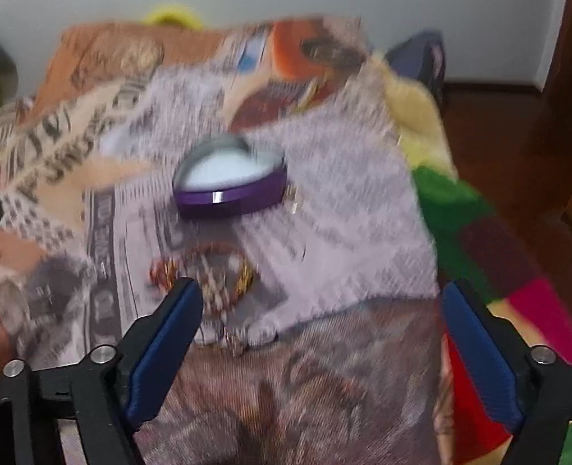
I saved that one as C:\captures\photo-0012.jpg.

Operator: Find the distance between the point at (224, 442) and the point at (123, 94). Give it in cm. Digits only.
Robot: 45.2
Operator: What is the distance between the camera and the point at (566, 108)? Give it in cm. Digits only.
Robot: 137.3
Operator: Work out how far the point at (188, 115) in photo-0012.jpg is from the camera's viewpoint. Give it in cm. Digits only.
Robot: 39.5
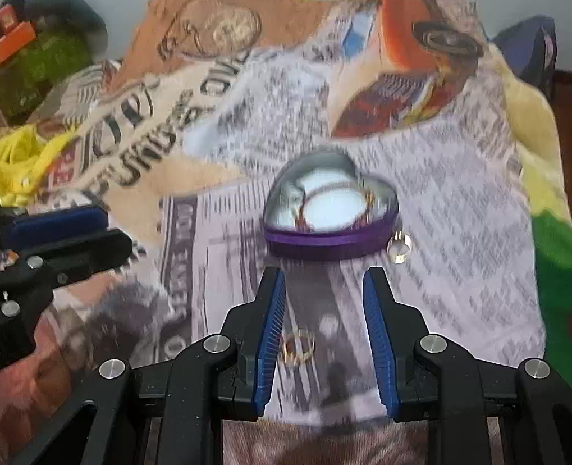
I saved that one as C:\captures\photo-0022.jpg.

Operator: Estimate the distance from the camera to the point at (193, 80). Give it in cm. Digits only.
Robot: 41.3
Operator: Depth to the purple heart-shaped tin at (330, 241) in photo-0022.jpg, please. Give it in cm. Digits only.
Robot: 23.5
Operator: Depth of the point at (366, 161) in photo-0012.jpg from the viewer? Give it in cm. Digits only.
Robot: 32.5
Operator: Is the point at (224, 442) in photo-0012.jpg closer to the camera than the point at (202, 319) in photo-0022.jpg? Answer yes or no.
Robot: yes
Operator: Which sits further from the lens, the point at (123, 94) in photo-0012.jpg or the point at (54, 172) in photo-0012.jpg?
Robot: point at (123, 94) in photo-0012.jpg
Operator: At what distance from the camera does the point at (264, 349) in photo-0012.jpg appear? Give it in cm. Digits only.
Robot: 19.2
